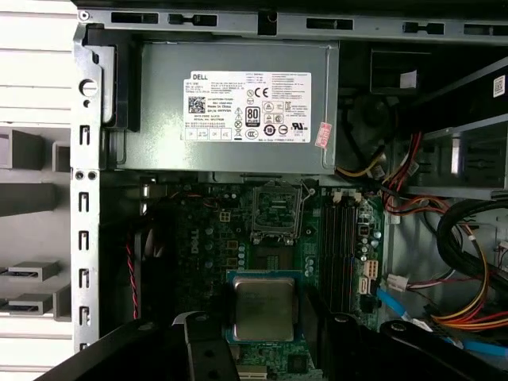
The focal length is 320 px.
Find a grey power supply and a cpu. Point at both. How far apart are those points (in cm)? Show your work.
Grey power supply: at (239, 107), depth ≈ 19.1 cm
Cpu: at (263, 306), depth ≈ 15.5 cm
Difference across the image ≈ 10.9 cm
Depth difference = 19.1 − 15.5 = 3.6 cm
Total distance = √(difference across the image² + depth difference²) = √(10.9² + 3.6²) = 11.5 cm
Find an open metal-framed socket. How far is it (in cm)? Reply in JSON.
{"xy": [275, 208], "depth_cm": 33.6}
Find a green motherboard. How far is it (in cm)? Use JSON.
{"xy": [215, 239], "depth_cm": 33.7}
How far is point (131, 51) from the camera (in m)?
0.181
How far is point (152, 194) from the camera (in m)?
0.309
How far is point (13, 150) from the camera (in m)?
0.305
